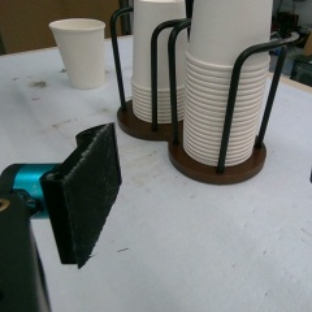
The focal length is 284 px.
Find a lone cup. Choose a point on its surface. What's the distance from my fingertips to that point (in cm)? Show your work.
Where the fingertips would meet: at (215, 172), depth: about 11.2 cm
Lone cup: at (78, 52), depth: about 40.7 cm
Ahead = object depth - fingertip depth = 40.7 - 11.2 = 29.5 cm
Right of the fingertips: about -17.5 cm
Down from the fingertips: about -15.5 cm
Straight-line distance = sqrt(ahead^2 + right^2 + down^2) = sqrt(29.5^2 + (-17.5)^2 + (-15.5)^2) = 37.6 cm
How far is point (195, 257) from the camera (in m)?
0.21
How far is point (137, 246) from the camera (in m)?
0.22
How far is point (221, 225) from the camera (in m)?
0.24
